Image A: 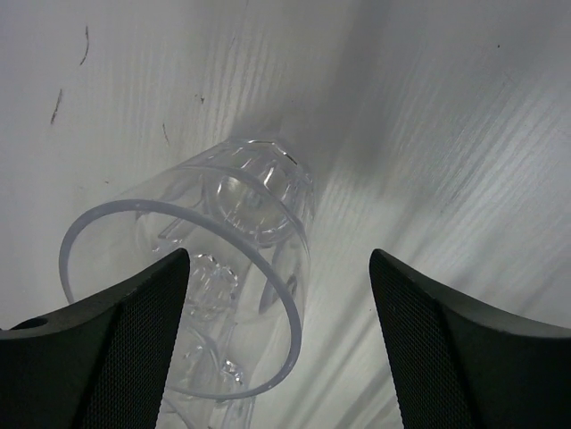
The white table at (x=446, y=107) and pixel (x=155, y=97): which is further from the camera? Pixel (x=155, y=97).
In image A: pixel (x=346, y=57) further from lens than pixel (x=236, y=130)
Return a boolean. False
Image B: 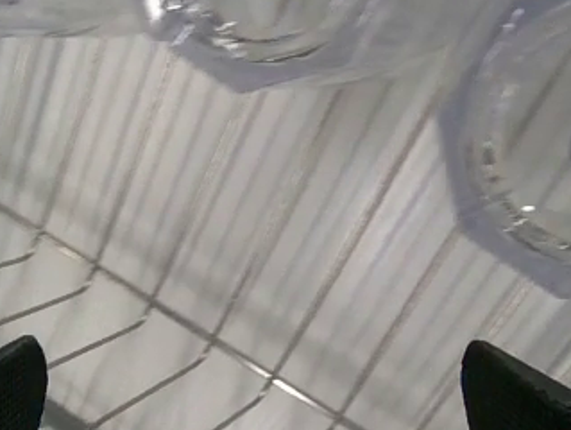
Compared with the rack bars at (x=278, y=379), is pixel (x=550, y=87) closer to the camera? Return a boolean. True
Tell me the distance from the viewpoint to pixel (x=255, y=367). 31.3cm.
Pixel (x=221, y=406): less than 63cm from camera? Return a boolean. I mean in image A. True
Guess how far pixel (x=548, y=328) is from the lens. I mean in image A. 7.1cm.
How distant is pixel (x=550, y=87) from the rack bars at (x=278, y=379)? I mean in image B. 16.4cm.
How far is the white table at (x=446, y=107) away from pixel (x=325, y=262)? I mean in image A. 9.8cm.
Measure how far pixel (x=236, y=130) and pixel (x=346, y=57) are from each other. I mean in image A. 6.1cm.
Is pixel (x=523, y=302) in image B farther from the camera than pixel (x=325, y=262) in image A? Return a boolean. True
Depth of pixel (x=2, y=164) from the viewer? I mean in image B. 32.3cm.
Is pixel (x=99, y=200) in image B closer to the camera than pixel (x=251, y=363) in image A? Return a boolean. False
